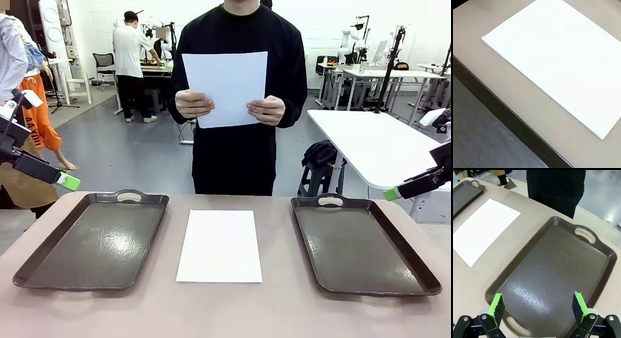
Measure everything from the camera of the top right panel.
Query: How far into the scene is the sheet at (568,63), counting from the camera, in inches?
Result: ~21in
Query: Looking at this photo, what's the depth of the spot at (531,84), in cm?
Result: ~49cm
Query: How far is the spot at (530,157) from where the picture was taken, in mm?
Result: ~416mm
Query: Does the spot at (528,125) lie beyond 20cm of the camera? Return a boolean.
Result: True
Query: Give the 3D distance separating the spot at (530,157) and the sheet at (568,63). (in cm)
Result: ~20cm
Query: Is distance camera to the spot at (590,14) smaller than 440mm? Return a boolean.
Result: False
